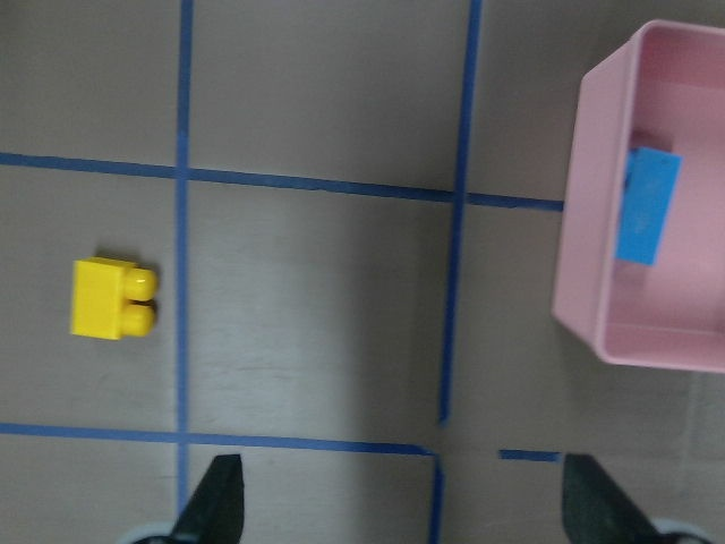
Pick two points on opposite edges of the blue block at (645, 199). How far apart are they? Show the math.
Real size ≈ 9.2 cm
Edge pixels: (631, 260), (657, 149)
Size in pixels = √((657 - 631)² + (260 - 149)²) = 114 px
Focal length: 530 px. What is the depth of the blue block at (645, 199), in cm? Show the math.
Distance = focal length · real size / size in pixels = 530 · 9.2 / 114 = 42.8 cm
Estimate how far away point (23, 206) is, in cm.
44.9
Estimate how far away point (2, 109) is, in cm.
43.6
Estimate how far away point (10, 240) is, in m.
0.454
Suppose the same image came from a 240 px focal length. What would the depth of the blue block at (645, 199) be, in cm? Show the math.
Distance = focal length · real size / size in pixels = 240 · 9.2 / 114 = 19.4 cm
